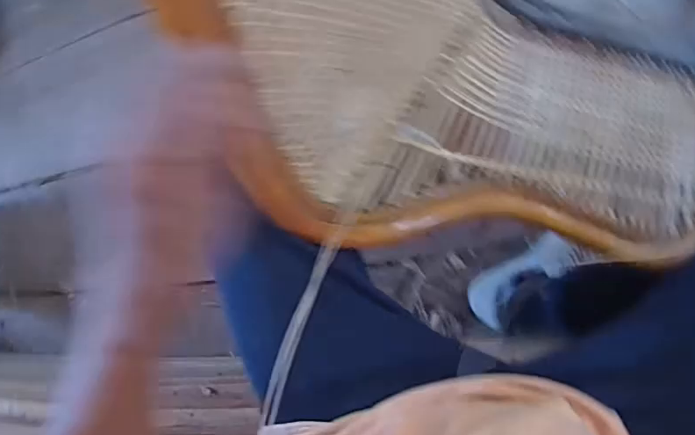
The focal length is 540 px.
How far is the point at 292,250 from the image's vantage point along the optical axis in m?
0.503

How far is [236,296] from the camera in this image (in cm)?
50.5

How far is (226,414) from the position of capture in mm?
732

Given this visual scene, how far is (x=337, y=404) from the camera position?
46.3 cm

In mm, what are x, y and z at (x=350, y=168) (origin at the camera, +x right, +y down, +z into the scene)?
(3, -45, 502)

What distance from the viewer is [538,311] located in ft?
2.266

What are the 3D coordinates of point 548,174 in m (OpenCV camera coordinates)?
(0.231, -0.044, 0.584)

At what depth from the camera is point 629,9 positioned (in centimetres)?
79.3

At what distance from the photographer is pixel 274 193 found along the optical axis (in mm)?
423

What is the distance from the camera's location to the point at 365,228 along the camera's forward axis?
0.563 m

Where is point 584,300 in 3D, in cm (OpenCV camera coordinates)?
(30.0, 10.4, 62.3)

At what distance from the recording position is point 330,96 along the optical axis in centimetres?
43.4
